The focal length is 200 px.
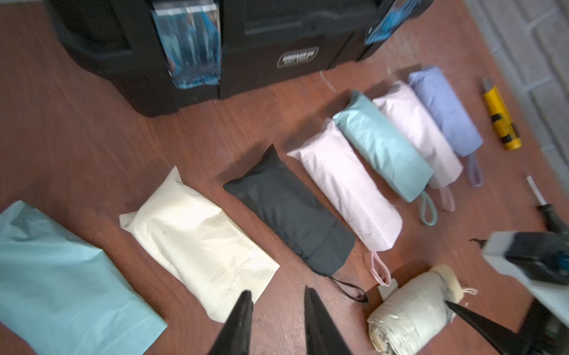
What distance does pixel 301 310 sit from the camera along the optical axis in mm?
257

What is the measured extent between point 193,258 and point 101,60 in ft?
0.586

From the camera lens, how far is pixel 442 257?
33.7 centimetres

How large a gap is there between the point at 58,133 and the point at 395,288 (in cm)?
47.4

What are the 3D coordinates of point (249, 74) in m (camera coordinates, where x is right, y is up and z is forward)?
(-0.038, 0.126, 0.248)

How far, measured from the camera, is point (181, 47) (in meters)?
0.158

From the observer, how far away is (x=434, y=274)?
299 millimetres

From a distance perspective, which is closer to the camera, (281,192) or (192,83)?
(192,83)

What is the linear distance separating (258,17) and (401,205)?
0.321 m

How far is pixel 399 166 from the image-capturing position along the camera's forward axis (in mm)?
305

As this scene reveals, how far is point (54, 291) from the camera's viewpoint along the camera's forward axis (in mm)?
180

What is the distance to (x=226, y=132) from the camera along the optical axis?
0.277m

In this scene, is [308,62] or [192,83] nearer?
[192,83]

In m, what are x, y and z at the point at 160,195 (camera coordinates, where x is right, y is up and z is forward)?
(-0.126, -0.013, 0.209)

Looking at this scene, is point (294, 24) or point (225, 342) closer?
point (225, 342)

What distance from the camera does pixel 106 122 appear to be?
239 millimetres

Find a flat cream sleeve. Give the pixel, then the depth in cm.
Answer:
[196,243], 22.2 cm

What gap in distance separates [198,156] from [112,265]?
0.141 meters
